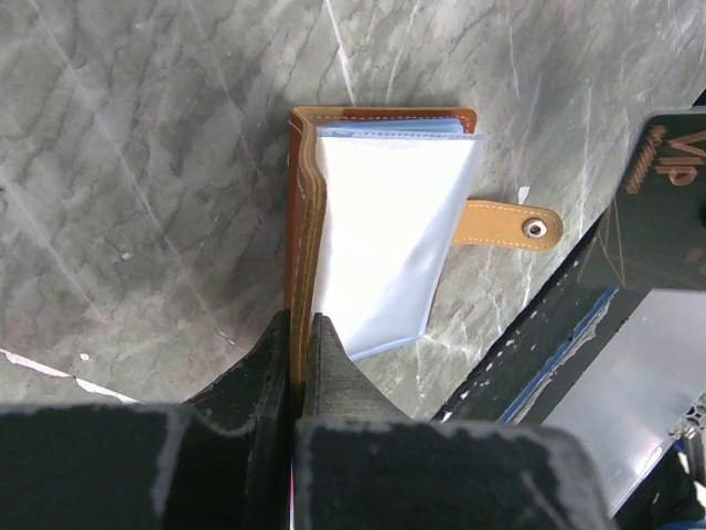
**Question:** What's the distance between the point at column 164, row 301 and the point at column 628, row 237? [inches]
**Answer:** 6.2 inches.

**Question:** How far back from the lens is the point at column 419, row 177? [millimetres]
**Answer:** 162 millimetres.

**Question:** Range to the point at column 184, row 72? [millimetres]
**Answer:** 129 millimetres.

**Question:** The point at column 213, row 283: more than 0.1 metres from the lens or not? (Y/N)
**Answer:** Y.

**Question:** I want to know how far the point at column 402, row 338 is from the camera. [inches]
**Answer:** 8.2 inches.

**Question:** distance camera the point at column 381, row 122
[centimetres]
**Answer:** 16.3 centimetres.

